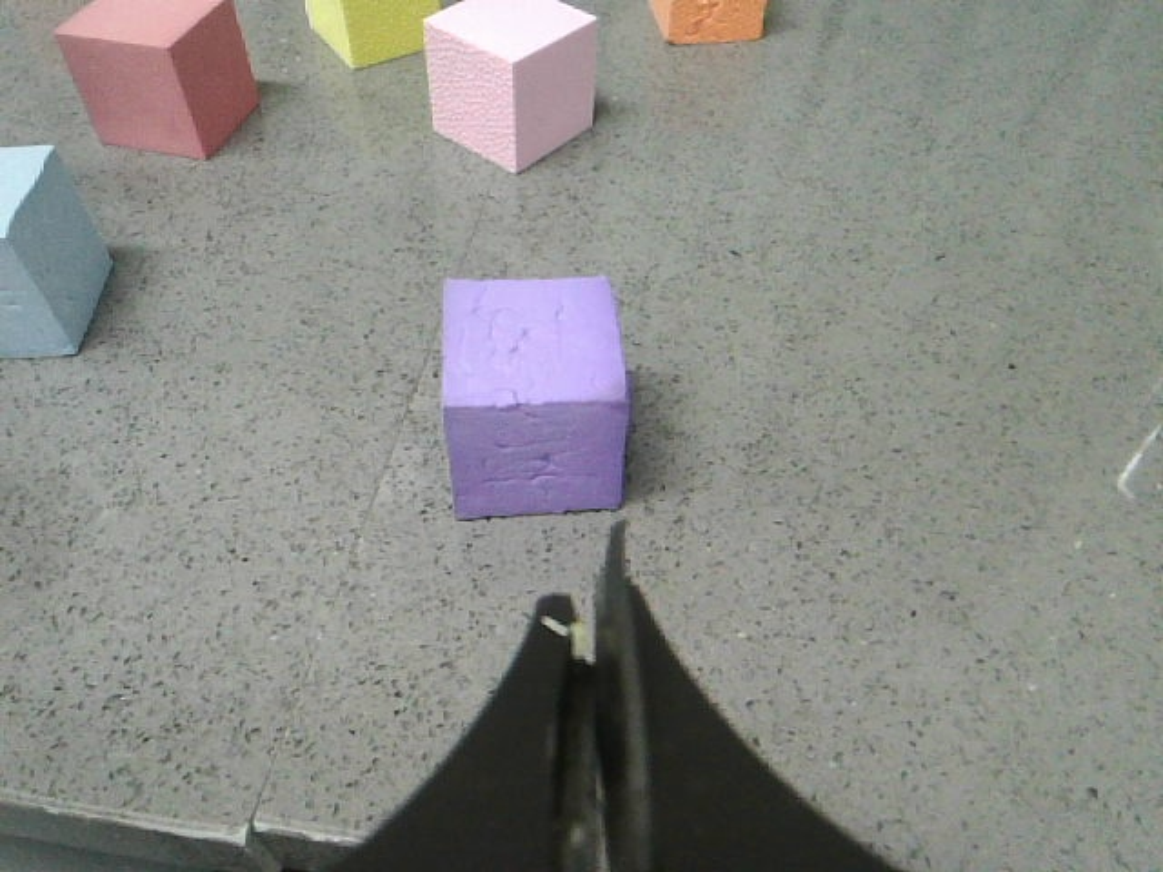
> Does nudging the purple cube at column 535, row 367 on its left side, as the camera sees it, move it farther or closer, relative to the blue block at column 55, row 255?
farther
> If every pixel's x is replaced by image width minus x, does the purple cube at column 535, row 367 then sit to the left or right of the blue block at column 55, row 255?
left
